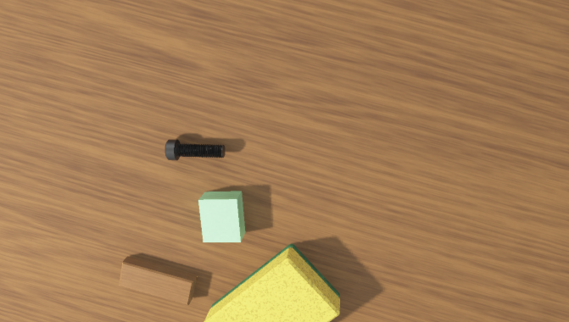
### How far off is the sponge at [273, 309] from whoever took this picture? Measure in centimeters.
37.0 cm

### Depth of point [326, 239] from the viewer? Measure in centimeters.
38.0 cm

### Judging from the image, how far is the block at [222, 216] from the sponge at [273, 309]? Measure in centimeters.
8.0 cm

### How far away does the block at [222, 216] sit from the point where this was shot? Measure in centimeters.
36.6 cm

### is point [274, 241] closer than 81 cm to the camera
yes

